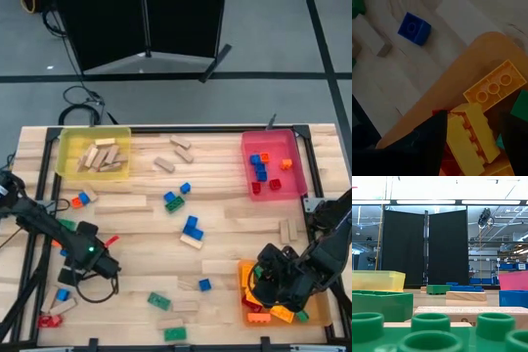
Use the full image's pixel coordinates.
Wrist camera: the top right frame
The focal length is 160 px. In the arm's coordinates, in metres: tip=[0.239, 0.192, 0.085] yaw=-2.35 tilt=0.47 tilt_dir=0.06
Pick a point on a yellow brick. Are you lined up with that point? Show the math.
Yellow brick: pixel (464, 146)
Going straight down, the gripper lands at: (492, 102)
Error right in the image ≈ -0.022 m
Error up in the image ≈ -0.042 m
Image right, in the arm's axes = (cos(yaw), sin(yaw)) = (cos(-2.35), sin(-2.35)) = (-0.703, -0.711)
Image up, in the arm's axes = (-sin(yaw), cos(yaw)) = (0.711, -0.703)
Move = error right · image right + error up · image up = -0.022 · (-0.703, -0.711) + (-0.042) · (0.711, -0.703) = (-0.014, 0.045) m
Target = tip + move = (0.239, 0.192) + (-0.014, 0.045) = (0.225, 0.237) m
Distance to move = √((-0.014)² + 0.045²) = 0.047 m
Lined up (within 0.02 m)? 0.047 ≥ 0.02, so no
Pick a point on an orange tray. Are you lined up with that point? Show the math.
Orange tray: pixel (494, 41)
Going straight down, the gripper lands at: (492, 102)
Error right in the image ≈ -0.002 m
Error up in the image ≈ 0.072 m
Image right, in the arm's axes = (cos(yaw), sin(yaw)) = (cos(-2.35), sin(-2.35)) = (-0.703, -0.711)
Image up, in the arm's axes = (-sin(yaw), cos(yaw)) = (0.711, -0.703)
Move = error right · image right + error up · image up = -0.002 · (-0.703, -0.711) + 0.072 · (0.711, -0.703) = (0.053, -0.049) m
Target = tip + move = (0.239, 0.192) + (0.053, -0.049) = (0.292, 0.143) m
Distance to move = √(0.053² + (-0.049)²) = 0.072 m
Lined up (within 0.02 m)? 0.072 ≥ 0.02, so no
